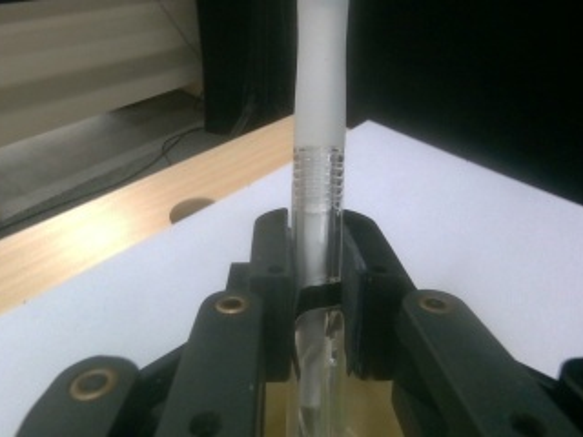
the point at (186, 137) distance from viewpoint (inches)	71.0
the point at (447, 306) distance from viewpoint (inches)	2.8
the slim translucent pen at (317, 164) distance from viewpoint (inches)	3.8
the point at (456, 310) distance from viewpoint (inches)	2.8
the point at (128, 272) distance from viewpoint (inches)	10.9
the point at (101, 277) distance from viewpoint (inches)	10.7
